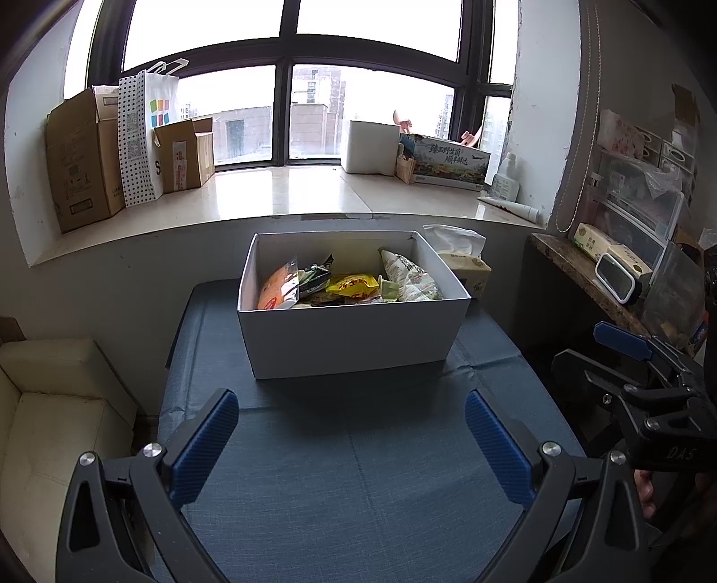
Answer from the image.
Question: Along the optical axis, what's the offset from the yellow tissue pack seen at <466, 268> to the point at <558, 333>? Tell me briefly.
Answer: About 22.8 inches further away.

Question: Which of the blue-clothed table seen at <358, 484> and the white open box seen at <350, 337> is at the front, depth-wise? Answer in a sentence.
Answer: It looks like the blue-clothed table is nearer.

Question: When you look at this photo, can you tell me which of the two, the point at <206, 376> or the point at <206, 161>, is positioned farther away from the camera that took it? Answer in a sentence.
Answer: It's the point at <206, 161>.

